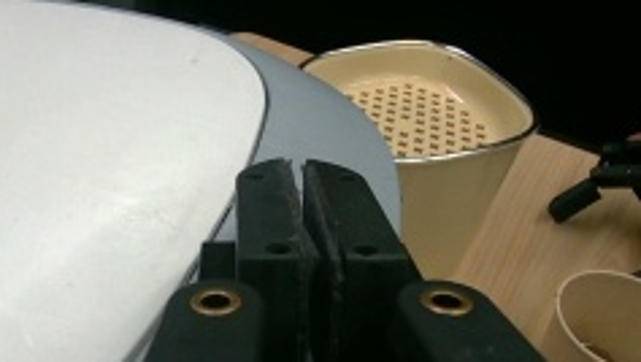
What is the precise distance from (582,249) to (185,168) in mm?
446

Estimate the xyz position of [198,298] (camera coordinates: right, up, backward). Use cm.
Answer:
(-1.5, -1.5, -7.2)

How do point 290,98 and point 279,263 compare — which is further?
point 290,98

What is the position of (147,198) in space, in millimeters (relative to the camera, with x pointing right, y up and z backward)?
(-37, -4, -123)

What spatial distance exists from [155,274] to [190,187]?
2.9 cm

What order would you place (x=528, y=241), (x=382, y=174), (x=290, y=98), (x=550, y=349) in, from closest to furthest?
(x=382, y=174) < (x=290, y=98) < (x=550, y=349) < (x=528, y=241)

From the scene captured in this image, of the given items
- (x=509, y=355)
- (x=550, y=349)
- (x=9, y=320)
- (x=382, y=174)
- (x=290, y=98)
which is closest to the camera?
(x=509, y=355)

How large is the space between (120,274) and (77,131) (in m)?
0.051

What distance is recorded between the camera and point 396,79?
46.7 cm

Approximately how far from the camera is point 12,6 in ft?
0.603

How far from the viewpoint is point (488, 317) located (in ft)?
0.240

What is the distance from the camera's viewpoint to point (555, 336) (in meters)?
0.339

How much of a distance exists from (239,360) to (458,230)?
365 millimetres

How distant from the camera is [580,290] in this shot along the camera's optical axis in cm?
36.5

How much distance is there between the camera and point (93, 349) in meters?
0.084

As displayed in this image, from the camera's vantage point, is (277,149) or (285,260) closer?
(285,260)

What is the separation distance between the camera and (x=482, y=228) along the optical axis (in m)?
0.508

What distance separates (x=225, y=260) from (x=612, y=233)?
1.641ft

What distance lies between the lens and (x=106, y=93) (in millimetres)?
152

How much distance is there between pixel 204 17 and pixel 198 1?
44 millimetres

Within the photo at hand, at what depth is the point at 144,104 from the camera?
149 millimetres

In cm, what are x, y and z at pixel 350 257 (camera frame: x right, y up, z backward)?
(0.4, -1.1, -8.0)

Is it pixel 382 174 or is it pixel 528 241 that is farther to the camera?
pixel 528 241
